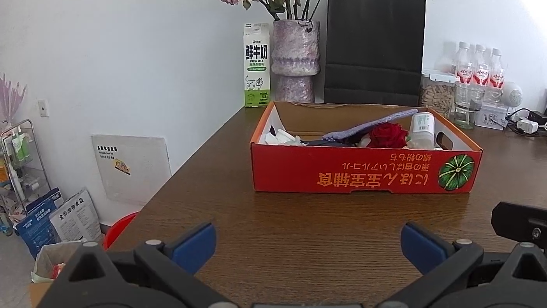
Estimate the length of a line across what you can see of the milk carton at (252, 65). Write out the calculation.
Actual span ≈ 7.1 cm
Endpoints: (243, 65), (269, 65)
Apparent span = 269 - 243 = 26 px
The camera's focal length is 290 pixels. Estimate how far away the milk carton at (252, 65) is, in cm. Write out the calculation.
Distance = focal length · actual span / apparent span = 290 · 7.1 / 26 = 79.2 cm
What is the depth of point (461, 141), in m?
0.432
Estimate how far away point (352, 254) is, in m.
0.293
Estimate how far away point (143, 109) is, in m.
0.953
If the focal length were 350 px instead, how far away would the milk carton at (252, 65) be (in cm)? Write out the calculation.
Distance = focal length · actual span / apparent span = 350 · 7.1 / 26 = 95.6 cm
